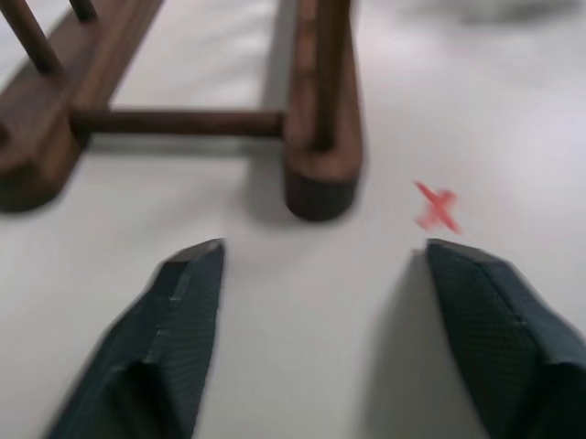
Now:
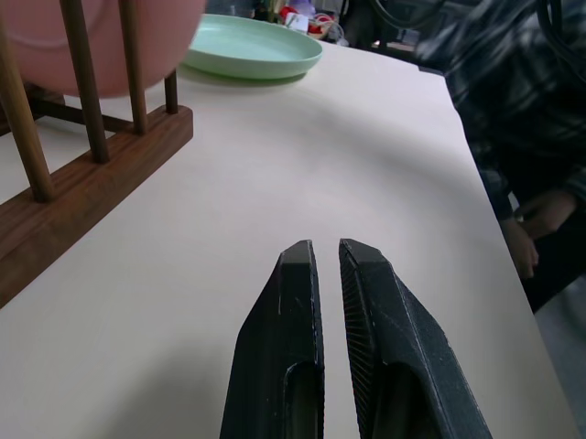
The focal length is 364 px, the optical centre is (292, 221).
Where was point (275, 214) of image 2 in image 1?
[398, 15]
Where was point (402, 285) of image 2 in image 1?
on the gripper
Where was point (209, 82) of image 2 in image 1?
out of view
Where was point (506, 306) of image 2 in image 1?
out of view
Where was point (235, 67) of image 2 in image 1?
out of view
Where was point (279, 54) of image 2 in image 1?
out of view
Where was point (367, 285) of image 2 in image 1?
on the gripper
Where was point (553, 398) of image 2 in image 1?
out of view
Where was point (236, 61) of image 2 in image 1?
out of view
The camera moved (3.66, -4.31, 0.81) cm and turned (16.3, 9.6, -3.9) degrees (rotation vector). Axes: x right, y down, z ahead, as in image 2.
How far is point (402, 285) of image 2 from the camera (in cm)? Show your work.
Same point in image 1: it moves with the camera, so can't triangulate
Estimated depth: about 7.4 cm
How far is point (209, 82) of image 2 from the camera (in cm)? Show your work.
Same point in image 1: out of view, so can't triangulate
Estimated depth: about 35.5 cm
